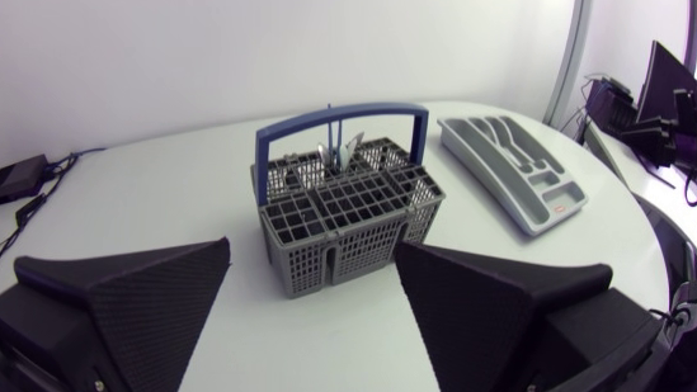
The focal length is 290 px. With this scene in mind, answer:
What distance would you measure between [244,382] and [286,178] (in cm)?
26.0

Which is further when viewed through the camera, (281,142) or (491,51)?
(491,51)

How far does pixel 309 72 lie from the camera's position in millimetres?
679

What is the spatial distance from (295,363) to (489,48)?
1.062 m

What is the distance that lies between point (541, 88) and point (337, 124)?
43.72 inches

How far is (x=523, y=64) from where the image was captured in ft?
3.134

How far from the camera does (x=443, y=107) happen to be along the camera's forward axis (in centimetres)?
85.4

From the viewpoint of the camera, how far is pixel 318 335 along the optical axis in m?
0.326

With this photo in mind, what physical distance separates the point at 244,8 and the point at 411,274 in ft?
2.135

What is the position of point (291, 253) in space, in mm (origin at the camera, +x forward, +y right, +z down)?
(290, -58, 60)

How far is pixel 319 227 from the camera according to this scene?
306 mm

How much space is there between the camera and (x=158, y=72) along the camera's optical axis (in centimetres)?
51.4

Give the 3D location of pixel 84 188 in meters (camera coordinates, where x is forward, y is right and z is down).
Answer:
(0.444, -0.587, -0.002)

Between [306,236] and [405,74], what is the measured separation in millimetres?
671

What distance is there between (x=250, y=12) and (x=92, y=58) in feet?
1.323

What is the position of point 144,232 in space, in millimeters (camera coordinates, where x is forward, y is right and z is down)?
(396, -342, 70)

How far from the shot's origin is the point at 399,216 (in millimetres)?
326

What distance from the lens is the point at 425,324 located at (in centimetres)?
8.4

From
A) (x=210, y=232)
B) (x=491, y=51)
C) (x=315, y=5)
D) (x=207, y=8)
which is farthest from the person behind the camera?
(x=491, y=51)

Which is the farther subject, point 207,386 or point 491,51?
point 491,51

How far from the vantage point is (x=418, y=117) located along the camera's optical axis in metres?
0.347

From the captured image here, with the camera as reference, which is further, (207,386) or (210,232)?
(210,232)

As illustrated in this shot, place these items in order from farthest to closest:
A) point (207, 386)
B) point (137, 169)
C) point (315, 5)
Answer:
point (315, 5) > point (137, 169) > point (207, 386)
